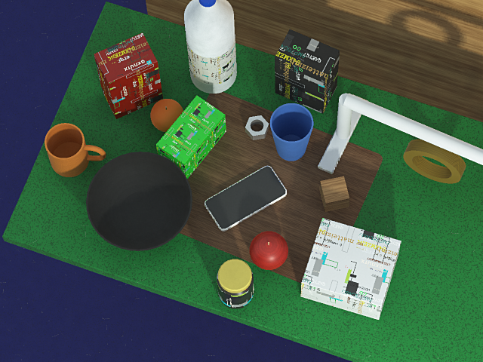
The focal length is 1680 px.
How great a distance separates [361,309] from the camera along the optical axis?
2.971 meters

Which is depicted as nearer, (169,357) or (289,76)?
(289,76)

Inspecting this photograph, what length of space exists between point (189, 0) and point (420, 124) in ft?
2.507

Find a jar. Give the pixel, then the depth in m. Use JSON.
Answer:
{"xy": [235, 283], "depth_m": 2.917}

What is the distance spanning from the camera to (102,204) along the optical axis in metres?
3.062

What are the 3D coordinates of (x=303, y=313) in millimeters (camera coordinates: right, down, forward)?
(110, 236, 3004)

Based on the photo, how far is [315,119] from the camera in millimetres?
3141

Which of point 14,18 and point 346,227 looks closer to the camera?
point 346,227

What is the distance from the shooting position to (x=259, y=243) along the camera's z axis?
2.987m

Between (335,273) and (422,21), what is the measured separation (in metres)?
0.583

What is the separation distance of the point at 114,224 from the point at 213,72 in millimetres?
331

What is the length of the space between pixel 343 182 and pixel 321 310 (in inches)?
9.25

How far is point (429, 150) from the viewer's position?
2.963m

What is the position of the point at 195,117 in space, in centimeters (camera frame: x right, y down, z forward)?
(-8.4, -11.6, 306.0)

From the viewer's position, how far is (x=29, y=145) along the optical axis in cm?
415.2

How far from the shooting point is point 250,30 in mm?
3546

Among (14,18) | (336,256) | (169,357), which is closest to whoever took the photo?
(336,256)

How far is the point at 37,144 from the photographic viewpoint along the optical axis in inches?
163.49
